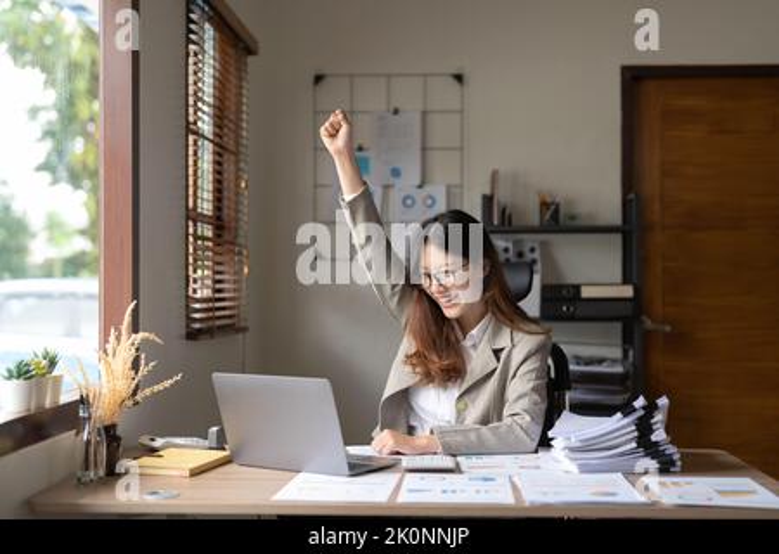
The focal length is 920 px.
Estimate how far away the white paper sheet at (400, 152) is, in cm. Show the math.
Edges: (398, 110), (398, 185)
Actual size ≈ 32.3 cm
Size in pixels = 185 − 110 = 75 px
Depth = focal length × actual size ÷ size in pixels = 920 × 32.3 ÷ 75 = 396.2 cm
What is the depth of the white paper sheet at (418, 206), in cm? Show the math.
Edges: (390, 205), (447, 202)
Actual size ≈ 24.5 cm
Size in pixels = √((447 − 390)² + (205 − 202)²) = 57 px
Depth = focal length × actual size ÷ size in pixels = 920 × 24.5 ÷ 57 = 395.4 cm
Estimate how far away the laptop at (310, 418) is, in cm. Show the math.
Edges: (228, 449), (397, 459)
Actual size ≈ 35.0 cm
Size in pixels = √((397 − 228)² + (459 − 449)²) = 169 px
Depth = focal length × actual size ÷ size in pixels = 920 × 35.0 ÷ 169 = 190.5 cm
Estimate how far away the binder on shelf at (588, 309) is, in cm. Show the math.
Edges: (541, 310), (635, 310)
Actual size ≈ 36.6 cm
Size in pixels = 635 − 541 = 94 px
Depth = focal length × actual size ÷ size in pixels = 920 × 36.6 ÷ 94 = 358.2 cm
